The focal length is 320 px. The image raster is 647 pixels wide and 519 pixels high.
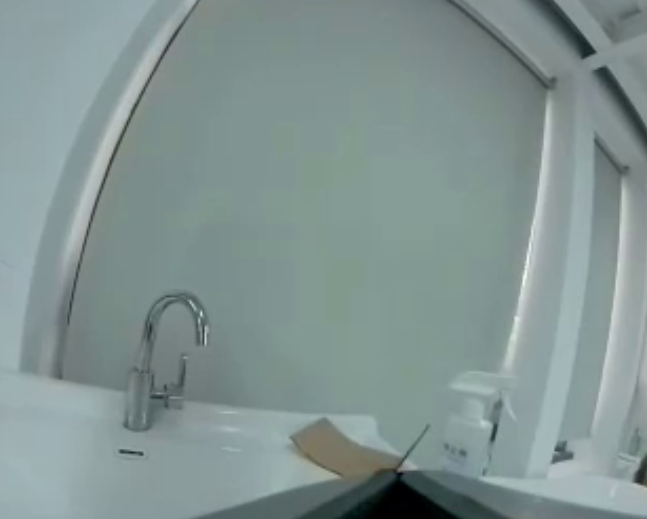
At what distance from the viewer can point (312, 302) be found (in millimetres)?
894

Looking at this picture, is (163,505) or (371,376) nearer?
(163,505)

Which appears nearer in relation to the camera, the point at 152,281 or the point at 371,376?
the point at 152,281

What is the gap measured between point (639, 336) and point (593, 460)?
2.957ft

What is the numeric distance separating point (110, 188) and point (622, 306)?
8.646 feet

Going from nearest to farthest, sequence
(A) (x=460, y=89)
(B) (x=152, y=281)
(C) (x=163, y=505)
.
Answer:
1. (C) (x=163, y=505)
2. (B) (x=152, y=281)
3. (A) (x=460, y=89)

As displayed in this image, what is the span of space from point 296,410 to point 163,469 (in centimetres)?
45.1

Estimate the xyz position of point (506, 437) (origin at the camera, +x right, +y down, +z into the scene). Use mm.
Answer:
(768, 757, 1061)

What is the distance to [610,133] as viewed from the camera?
1550mm

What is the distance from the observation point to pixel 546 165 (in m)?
1.331

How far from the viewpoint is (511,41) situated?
1324 mm

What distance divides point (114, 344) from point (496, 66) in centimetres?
181.2

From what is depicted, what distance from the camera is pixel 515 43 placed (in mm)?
1333

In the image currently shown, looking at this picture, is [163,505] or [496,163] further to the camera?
[496,163]

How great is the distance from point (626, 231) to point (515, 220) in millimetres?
1328

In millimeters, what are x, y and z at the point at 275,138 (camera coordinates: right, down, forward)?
(-141, -341, 902)

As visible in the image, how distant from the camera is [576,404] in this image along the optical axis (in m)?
1.372

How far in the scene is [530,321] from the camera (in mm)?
1167

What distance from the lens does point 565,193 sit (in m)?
1.202

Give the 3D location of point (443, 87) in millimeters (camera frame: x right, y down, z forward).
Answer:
(440, -696, 1144)

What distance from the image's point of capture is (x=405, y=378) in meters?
0.982

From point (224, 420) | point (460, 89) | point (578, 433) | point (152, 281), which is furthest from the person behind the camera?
point (578, 433)

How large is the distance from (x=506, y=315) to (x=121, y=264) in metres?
1.358
